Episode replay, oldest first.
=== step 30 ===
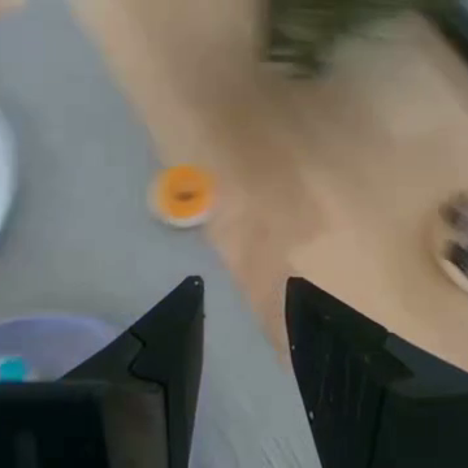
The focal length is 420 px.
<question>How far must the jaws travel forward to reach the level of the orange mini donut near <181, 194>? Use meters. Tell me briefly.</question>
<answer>Approximately 0.223m.</answer>
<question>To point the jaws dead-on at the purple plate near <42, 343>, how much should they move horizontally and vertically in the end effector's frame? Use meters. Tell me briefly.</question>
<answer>0.130m to the left and 0.122m down.</answer>
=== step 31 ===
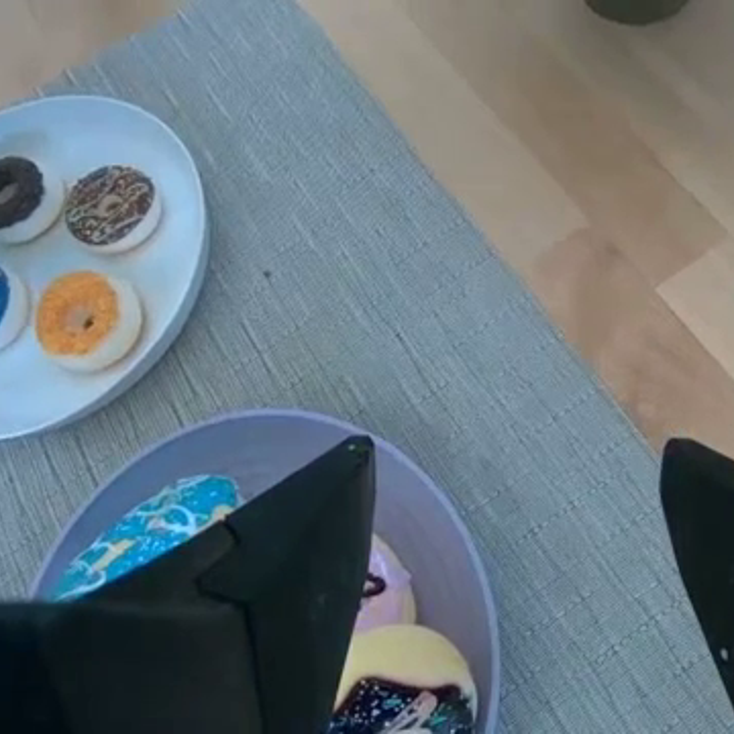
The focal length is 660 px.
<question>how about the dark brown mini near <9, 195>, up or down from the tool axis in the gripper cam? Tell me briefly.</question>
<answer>It's up.</answer>
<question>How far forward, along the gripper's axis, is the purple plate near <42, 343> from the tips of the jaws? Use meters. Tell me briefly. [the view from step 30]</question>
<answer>The purple plate near <42, 343> is 0.158m ahead.</answer>
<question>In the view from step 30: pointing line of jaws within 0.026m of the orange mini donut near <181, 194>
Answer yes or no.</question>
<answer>no</answer>
